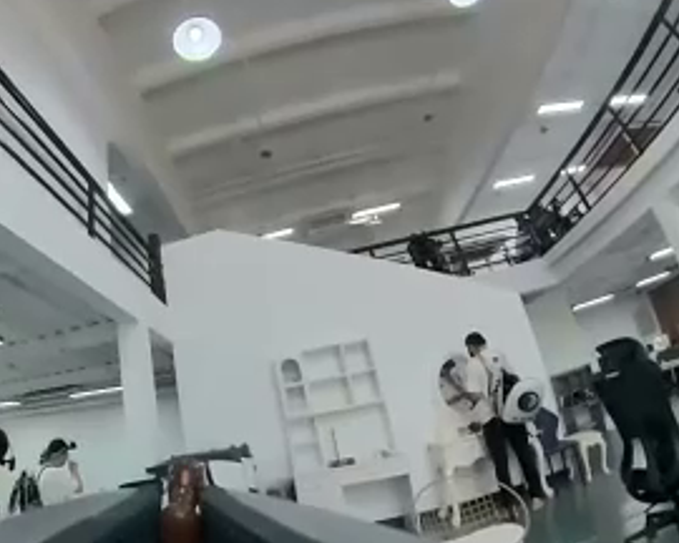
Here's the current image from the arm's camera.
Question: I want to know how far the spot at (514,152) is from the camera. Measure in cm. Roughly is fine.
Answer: 896 cm, roughly.

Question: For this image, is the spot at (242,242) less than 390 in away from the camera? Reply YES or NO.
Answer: YES

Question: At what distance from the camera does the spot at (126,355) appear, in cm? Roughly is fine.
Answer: Roughly 313 cm from the viewpoint.

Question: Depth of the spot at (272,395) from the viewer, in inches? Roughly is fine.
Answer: Estimated at 155 in.

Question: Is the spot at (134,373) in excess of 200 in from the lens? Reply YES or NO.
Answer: NO

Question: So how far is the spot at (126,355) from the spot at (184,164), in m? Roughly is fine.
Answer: Best guess: 5.06 m.

